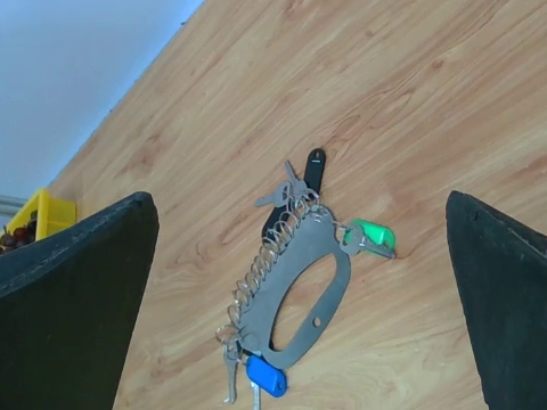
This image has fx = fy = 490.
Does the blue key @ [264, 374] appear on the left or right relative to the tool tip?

Left

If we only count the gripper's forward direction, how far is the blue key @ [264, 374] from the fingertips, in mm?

34 millimetres

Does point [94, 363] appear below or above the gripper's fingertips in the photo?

Below

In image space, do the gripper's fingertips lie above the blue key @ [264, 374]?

Yes

